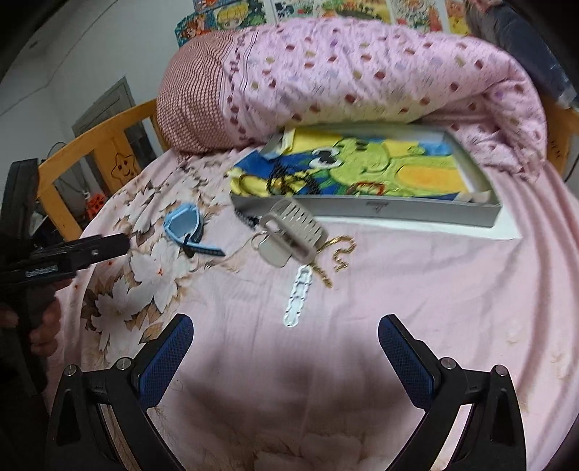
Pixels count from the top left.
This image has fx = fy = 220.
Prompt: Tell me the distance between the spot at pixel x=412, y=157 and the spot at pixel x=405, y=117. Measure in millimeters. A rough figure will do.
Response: The distance from the spot at pixel x=412, y=157 to the spot at pixel x=405, y=117 is 83 mm.

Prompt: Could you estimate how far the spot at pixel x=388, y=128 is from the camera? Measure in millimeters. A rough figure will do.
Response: The z-distance from the camera to the spot at pixel x=388, y=128 is 346 mm.

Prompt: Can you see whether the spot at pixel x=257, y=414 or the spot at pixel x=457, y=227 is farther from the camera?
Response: Of the two, the spot at pixel x=257, y=414 and the spot at pixel x=457, y=227, the farther is the spot at pixel x=457, y=227.

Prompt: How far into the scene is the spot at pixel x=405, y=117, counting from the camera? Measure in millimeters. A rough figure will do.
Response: Along the camera's viewing axis, the spot at pixel x=405, y=117 is 306 mm out.

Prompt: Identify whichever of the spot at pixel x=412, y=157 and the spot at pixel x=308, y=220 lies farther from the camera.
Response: Of the two, the spot at pixel x=412, y=157 and the spot at pixel x=308, y=220, the farther is the spot at pixel x=412, y=157.

